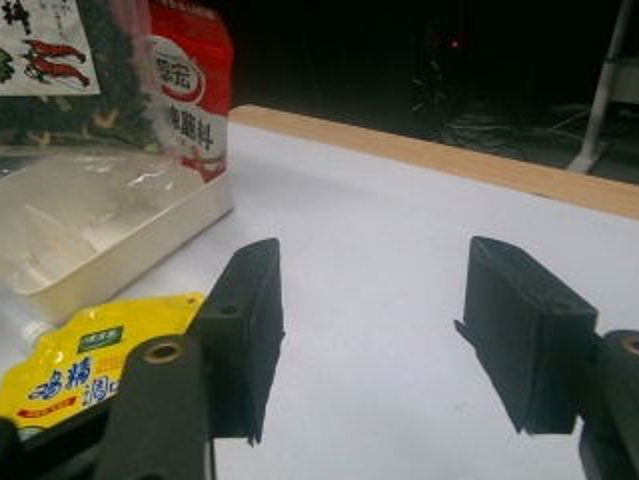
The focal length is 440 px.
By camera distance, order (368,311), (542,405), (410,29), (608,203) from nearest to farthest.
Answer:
(542,405) < (368,311) < (608,203) < (410,29)

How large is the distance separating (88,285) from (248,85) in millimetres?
1451

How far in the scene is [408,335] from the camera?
1.058 feet

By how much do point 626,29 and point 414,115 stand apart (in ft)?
2.571

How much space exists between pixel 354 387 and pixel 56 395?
211 mm

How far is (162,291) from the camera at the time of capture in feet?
1.315

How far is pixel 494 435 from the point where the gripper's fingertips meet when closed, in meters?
0.204

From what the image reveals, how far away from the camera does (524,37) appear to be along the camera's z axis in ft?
5.402

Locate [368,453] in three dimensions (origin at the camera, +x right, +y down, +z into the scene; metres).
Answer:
(0.030, 0.128, 0.260)

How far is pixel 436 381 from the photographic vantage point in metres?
0.290

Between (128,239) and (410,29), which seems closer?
(128,239)

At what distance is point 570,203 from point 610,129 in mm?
1717

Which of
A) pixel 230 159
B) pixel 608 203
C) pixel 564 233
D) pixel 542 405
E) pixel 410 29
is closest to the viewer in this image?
pixel 542 405

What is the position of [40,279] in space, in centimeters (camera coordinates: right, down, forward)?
(-27.4, 3.8, 43.7)

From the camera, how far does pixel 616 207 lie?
0.427m

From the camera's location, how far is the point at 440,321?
328 millimetres

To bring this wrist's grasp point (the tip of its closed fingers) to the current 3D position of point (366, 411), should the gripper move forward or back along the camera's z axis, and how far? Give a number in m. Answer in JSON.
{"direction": "forward", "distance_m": 0.169}

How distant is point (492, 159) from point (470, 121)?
165.6cm

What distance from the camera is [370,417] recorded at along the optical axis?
0.910 feet

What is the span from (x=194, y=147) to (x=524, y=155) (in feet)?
5.392

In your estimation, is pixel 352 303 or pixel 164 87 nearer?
pixel 352 303

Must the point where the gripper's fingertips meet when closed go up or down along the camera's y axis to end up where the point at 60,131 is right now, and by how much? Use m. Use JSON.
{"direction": "up", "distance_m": 0.094}

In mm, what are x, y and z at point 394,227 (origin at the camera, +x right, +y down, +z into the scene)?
(74, -13, 425)

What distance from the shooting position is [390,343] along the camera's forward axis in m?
0.320

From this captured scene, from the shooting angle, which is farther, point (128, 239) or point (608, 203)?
point (608, 203)

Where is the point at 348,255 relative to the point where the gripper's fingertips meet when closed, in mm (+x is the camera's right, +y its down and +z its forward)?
(14, 7, 291)

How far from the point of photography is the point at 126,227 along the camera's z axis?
1.609 ft
